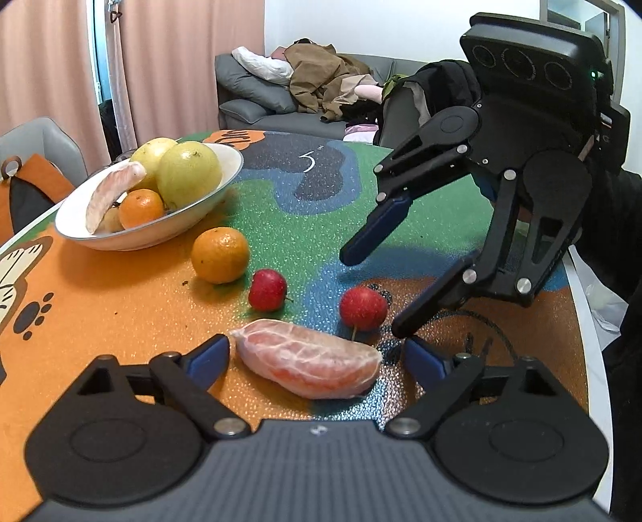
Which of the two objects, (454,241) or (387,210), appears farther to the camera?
(454,241)

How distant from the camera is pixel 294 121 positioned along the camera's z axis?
68.38 inches

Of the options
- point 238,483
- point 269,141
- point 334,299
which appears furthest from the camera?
point 269,141

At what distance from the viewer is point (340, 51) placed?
6.484 ft

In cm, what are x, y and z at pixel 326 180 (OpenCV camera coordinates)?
(0.9, -9.6, 32.0)

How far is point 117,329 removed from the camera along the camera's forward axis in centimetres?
16.0

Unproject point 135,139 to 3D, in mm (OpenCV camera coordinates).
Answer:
(-998, -698, 1296)

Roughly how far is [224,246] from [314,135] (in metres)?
1.641

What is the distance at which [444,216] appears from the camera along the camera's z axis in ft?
0.880

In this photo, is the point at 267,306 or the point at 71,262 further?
the point at 71,262

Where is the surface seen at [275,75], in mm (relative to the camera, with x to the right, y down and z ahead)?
(-297, -1323, 1740)

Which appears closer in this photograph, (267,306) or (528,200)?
(528,200)

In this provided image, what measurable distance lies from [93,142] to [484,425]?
165.9 cm

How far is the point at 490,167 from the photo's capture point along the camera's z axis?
0.141 m

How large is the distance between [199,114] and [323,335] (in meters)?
2.016

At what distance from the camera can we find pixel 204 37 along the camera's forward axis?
1.406 metres

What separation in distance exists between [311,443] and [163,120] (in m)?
1.872

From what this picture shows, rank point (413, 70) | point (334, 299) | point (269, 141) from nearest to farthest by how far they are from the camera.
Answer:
1. point (334, 299)
2. point (269, 141)
3. point (413, 70)

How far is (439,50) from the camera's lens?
5.476 feet

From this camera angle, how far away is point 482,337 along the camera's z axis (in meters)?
0.160

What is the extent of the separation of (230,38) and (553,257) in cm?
242.0

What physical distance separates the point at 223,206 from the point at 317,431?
0.843ft

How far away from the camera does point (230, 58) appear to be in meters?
1.723
